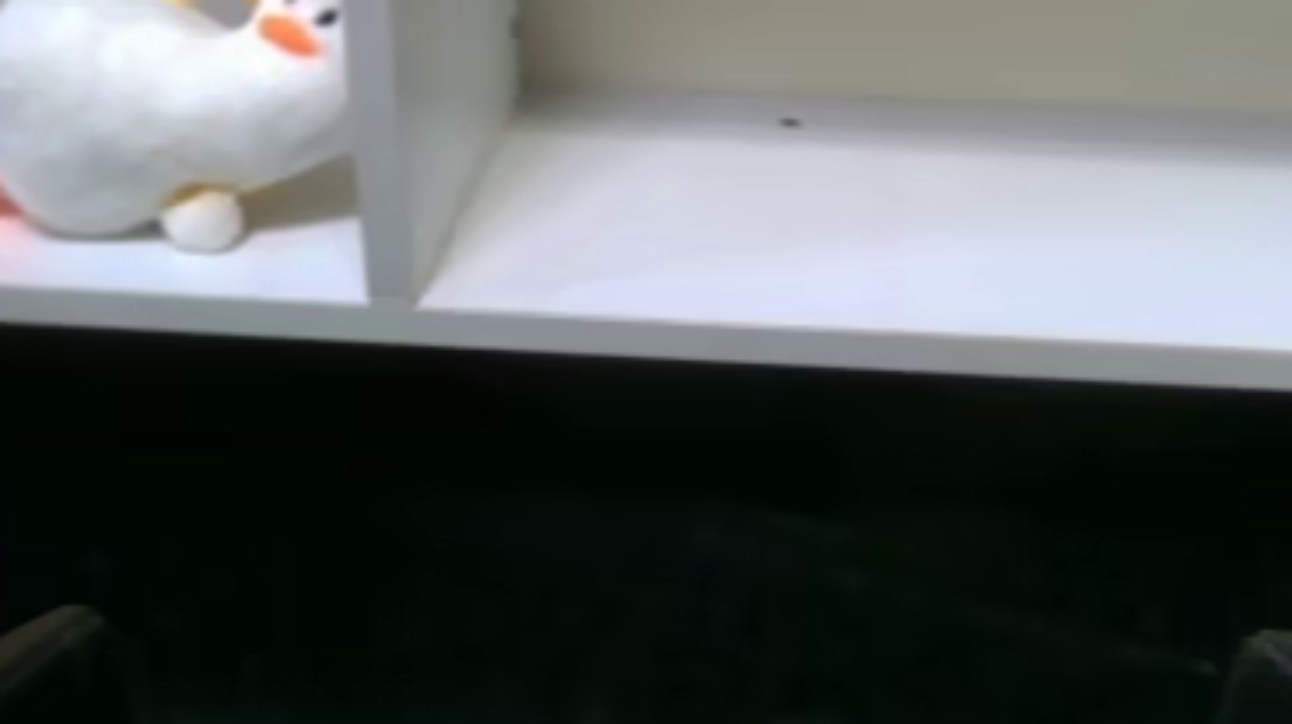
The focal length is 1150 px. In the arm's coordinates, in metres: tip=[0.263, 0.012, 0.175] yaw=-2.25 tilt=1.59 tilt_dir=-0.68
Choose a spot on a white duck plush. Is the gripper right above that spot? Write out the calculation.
White duck plush: pixel (138, 106)
Going straight down, the gripper lands: below the picture
Gap right in the picture ≈ -0.149 m
Gap up in the picture ≈ 0.221 m
Picture right, in the arm's axes = (cos(yaw), sin(yaw)) = (cos(-2.25), sin(-2.25)) = (-0.628, -0.778)
Picture up, in the arm's axes = (-sin(yaw), cos(yaw)) = (0.778, -0.628)
Move = gap right · picture right + gap up · picture up = -0.149 · (-0.628, -0.778) + 0.221 · (0.778, -0.628) = (0.266, -0.023) m
New position = tip + move = (0.263, 0.012) + (0.266, -0.023) = (0.529, -0.011) m
Distance to move = √(0.266² + (-0.023)²) = 0.267 m
Lined up (within 0.02 m)? 0.267 ≥ 0.02, so no
